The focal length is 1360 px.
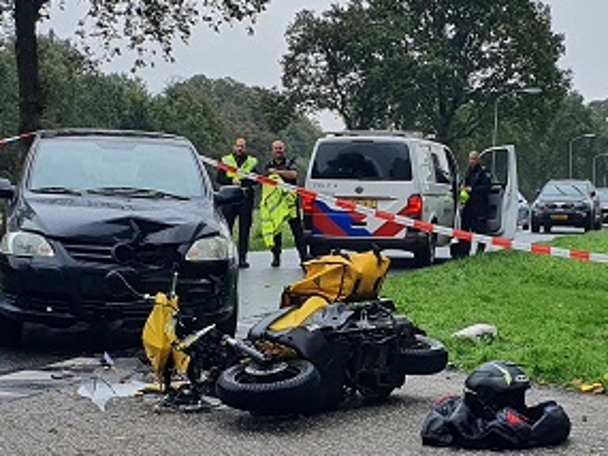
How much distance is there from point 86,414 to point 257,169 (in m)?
12.9

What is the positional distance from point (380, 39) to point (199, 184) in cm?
5071

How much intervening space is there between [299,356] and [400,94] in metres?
53.9

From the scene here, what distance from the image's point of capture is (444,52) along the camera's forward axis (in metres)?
62.0

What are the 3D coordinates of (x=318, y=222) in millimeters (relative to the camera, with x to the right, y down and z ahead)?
(222, -79, 20004)

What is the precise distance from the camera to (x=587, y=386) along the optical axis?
8.90 metres

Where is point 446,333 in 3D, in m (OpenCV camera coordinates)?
(1.23, 0.91, 11.60)

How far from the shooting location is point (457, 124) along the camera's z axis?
66.8m

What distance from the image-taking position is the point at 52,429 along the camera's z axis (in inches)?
293

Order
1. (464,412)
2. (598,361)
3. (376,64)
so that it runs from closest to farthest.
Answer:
(464,412) < (598,361) < (376,64)

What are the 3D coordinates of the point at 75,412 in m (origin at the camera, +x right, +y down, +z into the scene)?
(-1.32, 1.07, 7.99)

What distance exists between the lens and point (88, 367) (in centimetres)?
985

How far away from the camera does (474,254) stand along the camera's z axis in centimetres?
2440

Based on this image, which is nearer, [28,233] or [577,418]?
[577,418]

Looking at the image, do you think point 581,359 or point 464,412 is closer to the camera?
point 464,412

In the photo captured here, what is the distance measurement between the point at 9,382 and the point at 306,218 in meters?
11.2

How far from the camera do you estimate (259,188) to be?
76.9 feet

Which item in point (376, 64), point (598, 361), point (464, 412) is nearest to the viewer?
point (464, 412)

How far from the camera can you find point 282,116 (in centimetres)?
6560

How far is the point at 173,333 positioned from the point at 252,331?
62cm

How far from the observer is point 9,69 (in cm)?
8088

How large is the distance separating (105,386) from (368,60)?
5507cm

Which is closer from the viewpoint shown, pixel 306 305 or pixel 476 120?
pixel 306 305
